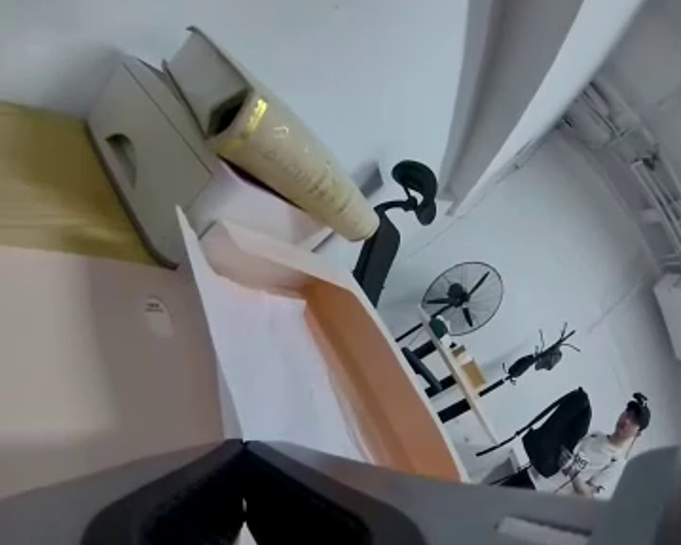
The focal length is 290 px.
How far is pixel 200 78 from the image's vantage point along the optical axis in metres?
0.164

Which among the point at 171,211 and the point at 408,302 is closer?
the point at 171,211

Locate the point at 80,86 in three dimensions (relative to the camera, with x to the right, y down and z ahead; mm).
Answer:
(-231, -196, 179)

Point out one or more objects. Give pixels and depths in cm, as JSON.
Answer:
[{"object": "sheet", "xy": [272, 361], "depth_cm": 20.6}]

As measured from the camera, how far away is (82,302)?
0.110m

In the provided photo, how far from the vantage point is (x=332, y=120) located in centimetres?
57.1

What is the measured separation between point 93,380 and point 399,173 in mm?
988

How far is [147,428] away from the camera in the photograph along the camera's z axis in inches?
4.09

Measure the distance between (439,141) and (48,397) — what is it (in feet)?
4.619

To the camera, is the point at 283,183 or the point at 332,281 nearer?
the point at 283,183

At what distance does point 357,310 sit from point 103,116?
32.8 centimetres

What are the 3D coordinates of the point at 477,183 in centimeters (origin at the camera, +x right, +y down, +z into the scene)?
(89.0, -56.8, 187.6)

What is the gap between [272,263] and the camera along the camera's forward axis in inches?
8.94

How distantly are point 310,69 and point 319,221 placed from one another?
0.945 ft

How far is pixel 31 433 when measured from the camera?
5.7cm

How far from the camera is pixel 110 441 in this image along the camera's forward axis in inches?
3.34

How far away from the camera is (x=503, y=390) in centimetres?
281.4

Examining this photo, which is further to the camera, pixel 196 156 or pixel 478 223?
pixel 478 223
